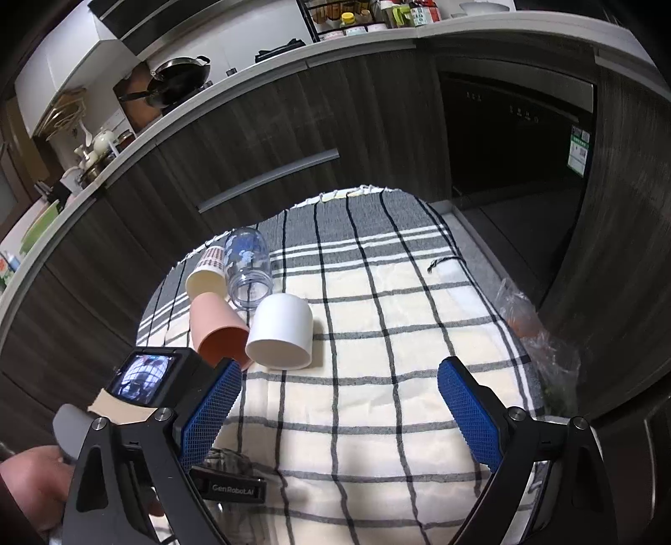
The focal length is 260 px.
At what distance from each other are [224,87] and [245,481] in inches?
35.37

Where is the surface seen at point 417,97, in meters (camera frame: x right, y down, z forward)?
(0.260, -0.634, 0.658)

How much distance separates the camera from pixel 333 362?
0.845 feet

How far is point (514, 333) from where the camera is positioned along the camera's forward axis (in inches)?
8.44

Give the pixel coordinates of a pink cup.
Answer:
[218,331]

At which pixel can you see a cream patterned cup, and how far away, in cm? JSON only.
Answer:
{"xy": [208, 273], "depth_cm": 32.9}

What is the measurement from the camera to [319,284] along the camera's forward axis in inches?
13.17

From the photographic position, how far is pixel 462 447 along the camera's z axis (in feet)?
0.542

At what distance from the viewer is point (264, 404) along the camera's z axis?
0.245 meters

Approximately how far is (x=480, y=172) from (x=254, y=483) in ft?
2.772

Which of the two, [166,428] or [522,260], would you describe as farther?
[522,260]

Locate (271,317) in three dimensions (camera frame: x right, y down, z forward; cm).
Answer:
(-6.4, 2.8, 23.8)

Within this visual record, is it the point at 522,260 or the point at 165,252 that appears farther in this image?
the point at 165,252

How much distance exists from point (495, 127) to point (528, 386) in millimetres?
596

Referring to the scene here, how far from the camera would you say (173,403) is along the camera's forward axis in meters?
0.111

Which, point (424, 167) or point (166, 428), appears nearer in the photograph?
point (166, 428)

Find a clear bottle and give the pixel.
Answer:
[250,268]

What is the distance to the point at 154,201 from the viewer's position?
2.612ft

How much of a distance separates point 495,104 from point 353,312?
58.1 cm

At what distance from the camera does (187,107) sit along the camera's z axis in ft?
1.847

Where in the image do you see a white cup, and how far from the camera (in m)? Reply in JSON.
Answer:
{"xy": [281, 336], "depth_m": 0.223}
